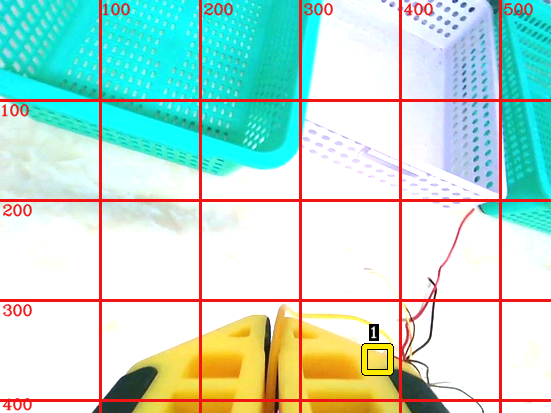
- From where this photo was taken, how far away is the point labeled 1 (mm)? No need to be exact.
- 68 mm
